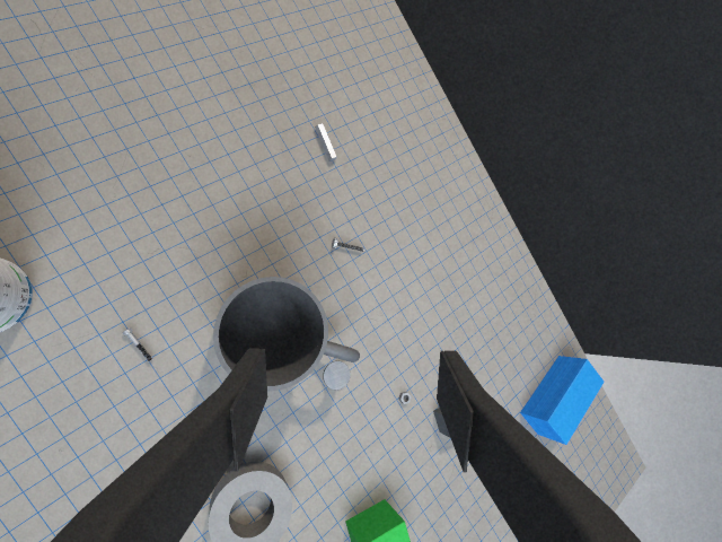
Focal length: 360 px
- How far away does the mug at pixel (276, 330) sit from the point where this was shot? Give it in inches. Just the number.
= 11.9
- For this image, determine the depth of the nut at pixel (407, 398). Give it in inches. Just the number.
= 13.4
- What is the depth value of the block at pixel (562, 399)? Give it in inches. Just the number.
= 14.3
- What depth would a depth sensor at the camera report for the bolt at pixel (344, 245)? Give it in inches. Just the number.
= 13.0
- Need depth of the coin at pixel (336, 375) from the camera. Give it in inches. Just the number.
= 12.5
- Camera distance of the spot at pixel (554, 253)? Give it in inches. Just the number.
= 26.3
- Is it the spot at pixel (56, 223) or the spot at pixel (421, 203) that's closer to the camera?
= spot at pixel (56, 223)
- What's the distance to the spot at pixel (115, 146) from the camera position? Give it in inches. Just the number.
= 11.0
